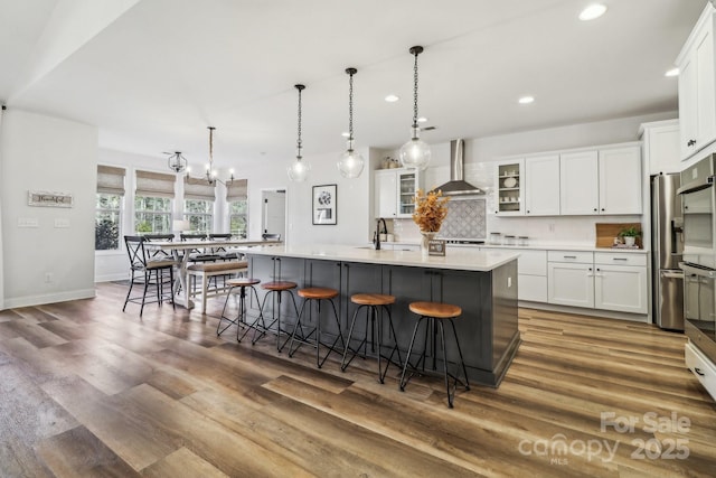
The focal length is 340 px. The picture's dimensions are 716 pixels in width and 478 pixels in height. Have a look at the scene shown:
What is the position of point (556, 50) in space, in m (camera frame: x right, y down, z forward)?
(1.71, -1.62, 2.91)

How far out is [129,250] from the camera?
4.80 meters

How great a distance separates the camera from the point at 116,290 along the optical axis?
600 centimetres

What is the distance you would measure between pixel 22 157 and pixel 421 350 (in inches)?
232

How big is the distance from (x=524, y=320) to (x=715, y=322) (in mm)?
2155

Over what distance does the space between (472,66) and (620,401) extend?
9.64ft

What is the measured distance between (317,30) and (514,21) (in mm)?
1491

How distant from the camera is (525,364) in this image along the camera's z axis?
2814mm

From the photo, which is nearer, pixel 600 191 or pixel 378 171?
pixel 600 191

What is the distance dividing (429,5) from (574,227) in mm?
3983

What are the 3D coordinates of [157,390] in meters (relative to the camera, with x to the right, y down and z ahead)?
(-1.40, 1.05, 2.35)

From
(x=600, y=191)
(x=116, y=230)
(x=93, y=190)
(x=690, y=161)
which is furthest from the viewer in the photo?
(x=116, y=230)

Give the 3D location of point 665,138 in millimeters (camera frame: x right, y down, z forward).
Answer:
(3551, -1164, 3902)

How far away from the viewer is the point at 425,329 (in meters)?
2.71

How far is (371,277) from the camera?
2986mm

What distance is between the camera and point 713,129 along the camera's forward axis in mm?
2156

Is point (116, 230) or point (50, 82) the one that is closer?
point (50, 82)

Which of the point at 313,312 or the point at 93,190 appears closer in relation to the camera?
the point at 313,312

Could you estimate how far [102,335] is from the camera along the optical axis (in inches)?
139

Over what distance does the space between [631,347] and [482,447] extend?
8.16 ft

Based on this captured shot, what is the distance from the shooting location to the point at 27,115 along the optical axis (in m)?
4.70

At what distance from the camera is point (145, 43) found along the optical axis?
2.84 metres

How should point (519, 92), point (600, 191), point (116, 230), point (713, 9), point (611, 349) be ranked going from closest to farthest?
point (713, 9) < point (611, 349) < point (519, 92) < point (600, 191) < point (116, 230)
